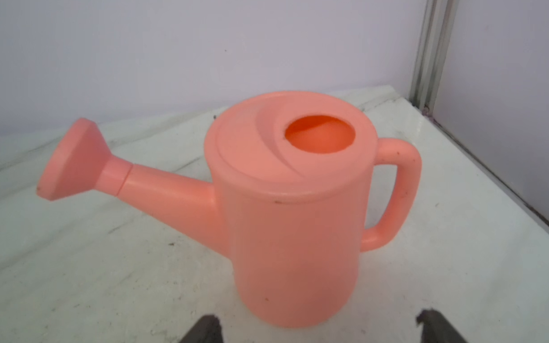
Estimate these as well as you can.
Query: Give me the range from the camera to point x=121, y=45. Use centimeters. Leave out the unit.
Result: 37.6
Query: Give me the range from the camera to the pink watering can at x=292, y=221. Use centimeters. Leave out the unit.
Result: 14.0
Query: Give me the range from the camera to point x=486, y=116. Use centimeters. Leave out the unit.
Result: 35.2
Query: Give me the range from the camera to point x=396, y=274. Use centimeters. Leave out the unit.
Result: 22.9
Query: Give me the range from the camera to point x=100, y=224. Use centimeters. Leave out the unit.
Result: 29.3
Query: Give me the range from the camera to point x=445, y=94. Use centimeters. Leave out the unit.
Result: 42.1
